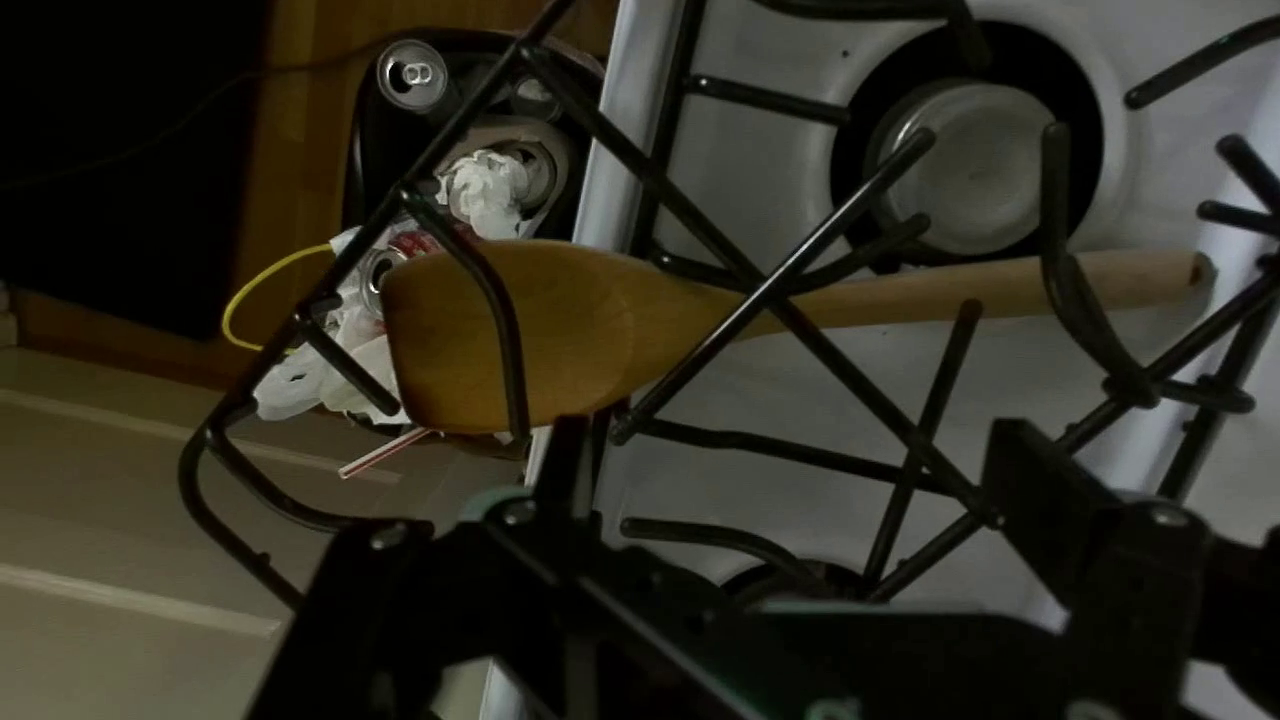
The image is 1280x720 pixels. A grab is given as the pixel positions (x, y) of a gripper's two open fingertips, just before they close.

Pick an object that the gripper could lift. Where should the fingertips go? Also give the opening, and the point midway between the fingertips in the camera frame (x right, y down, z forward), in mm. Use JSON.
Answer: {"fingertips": [[748, 151], [769, 67]], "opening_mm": 28, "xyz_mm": [40, -88, 255]}

